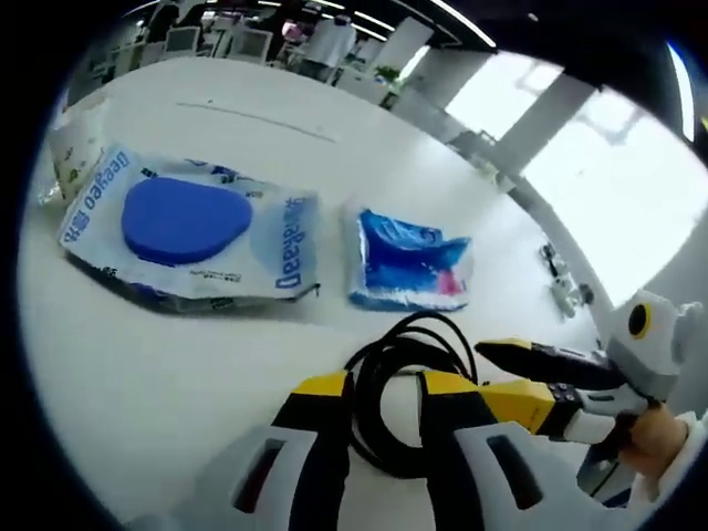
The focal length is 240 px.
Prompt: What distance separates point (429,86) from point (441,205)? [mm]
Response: 5660

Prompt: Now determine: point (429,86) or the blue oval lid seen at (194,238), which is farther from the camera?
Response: point (429,86)

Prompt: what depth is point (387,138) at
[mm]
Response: 474

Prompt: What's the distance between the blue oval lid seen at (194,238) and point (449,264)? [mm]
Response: 229

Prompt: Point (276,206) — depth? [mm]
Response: 166

